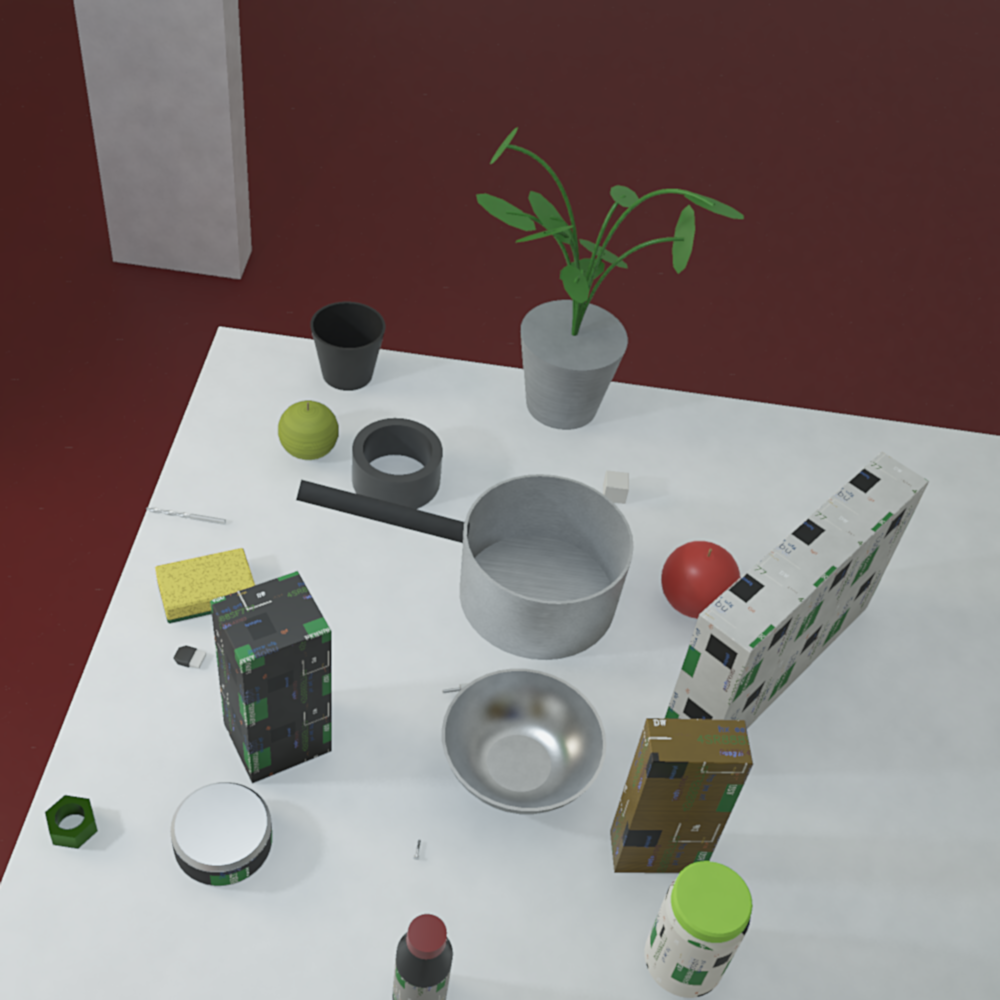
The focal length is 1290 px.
Tell me how far into the scene the bowl at pixel 523,740 sits, measured from the camera. Use feet. A rough figure will do. 4ft
how far is the spot at 634,120 from the bowl at pixel 523,740 in real life
Use feet. A rough figure will do. 8ft
Quick one: depth of the block at pixel 616,486, in feet? A rough figure will do. 5ft
Which is nearest the camera out of the spot at 734,932 and the plug at pixel 189,657? the spot at 734,932
Which sits closer to the camera, the spot at 515,606 or the spot at 229,654, in this frame? the spot at 229,654
Tell me which of the spot at 409,346 and the pot at pixel 525,556 is more distant from the lens. the spot at 409,346
i need the depth for the spot at 606,400
Use feet. A rough figure will do. 5ft
What's the depth of the spot at 634,120 in this frame, in feet? A rough figure will do. 11ft
